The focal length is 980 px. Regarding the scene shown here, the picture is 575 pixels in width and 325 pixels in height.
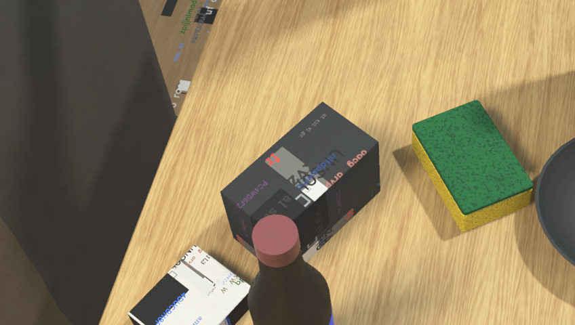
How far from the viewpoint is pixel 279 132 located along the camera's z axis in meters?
0.965

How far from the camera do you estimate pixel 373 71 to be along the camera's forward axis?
99.5 cm

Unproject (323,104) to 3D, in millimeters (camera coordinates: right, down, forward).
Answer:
(32, -52, 875)

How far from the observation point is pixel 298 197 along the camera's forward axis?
82.4 centimetres

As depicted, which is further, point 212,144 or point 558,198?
point 212,144

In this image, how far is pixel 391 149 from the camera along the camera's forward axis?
94.1cm

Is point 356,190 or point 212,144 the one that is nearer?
point 356,190

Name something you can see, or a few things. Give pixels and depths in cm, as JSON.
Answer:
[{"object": "sponge", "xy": [471, 165], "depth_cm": 87.9}, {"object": "box", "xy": [307, 181], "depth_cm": 83.2}, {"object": "bottle", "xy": [285, 279], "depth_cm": 65.6}]

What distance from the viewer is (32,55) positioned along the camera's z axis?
1195mm

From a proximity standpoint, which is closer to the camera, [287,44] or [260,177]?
[260,177]

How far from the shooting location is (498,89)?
96.8 centimetres

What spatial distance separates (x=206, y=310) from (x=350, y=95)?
0.904ft

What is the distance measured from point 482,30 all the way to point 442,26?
41mm

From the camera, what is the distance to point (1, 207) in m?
1.178

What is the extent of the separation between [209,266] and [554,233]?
30.1cm

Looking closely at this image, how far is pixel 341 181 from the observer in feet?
2.752

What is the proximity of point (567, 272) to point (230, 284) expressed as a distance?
11.48 inches

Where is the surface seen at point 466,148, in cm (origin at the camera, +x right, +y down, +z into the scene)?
(16.2, -1.3, 89.0)
